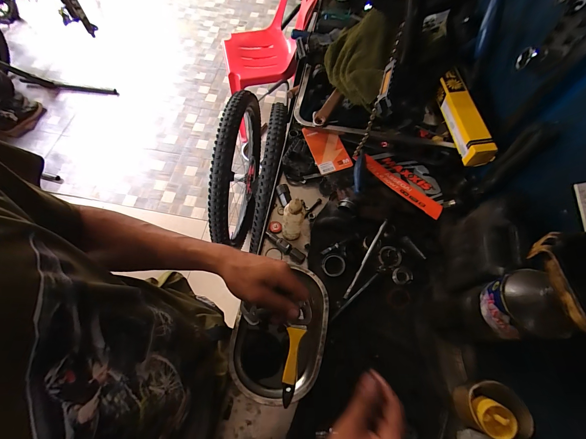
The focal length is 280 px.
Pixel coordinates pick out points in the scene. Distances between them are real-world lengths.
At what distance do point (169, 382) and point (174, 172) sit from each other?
5.051 ft

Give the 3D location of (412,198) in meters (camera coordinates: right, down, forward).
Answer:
(0.238, -0.041, 0.552)

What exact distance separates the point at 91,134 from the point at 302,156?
181.8 centimetres

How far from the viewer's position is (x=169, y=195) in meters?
1.597

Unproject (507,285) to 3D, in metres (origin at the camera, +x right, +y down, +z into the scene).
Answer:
(0.247, 0.076, 0.319)

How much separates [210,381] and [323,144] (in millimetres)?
493

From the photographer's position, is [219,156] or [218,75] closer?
[219,156]

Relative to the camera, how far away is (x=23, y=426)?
155 mm

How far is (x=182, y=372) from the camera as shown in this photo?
0.324 m

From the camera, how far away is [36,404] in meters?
0.168

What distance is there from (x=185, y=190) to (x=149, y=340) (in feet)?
4.671

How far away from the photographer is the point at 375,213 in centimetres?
57.0

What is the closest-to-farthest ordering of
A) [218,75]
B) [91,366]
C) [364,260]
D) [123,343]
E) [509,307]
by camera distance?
[91,366] < [123,343] < [509,307] < [364,260] < [218,75]

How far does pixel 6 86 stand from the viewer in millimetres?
1774

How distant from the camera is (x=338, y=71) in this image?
1.962 feet

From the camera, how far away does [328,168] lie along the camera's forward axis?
59.9cm

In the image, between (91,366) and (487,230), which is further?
(487,230)

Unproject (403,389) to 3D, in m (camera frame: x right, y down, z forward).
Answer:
(0.183, 0.281, 0.457)

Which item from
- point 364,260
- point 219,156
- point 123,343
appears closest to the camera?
point 123,343

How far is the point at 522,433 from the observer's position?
0.359 metres

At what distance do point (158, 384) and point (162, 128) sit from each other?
73.00 inches

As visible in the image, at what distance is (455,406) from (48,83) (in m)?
2.714

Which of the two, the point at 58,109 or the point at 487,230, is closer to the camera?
the point at 487,230
